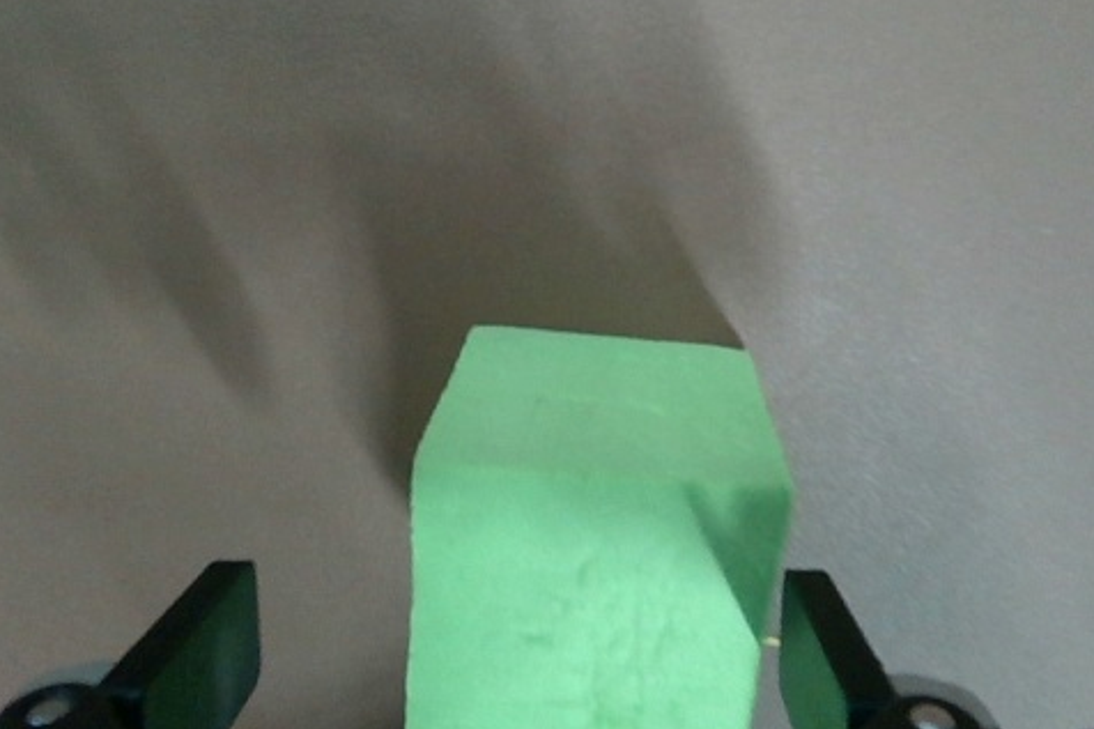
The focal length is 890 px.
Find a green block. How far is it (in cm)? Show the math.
Position in the image: (603, 488)
Endpoints: (412, 544), (774, 572)
Apparent size = √((774 - 412)² + (572 - 544)²) = 363 px
Physical size ≈ 5.7 cm
Distance from the camera = focal length × physical size / apparent size = 890 × 5.7 / 363 = 14.0 cm
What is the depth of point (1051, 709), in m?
0.221
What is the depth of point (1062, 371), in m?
0.193
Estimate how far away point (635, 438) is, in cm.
14.7
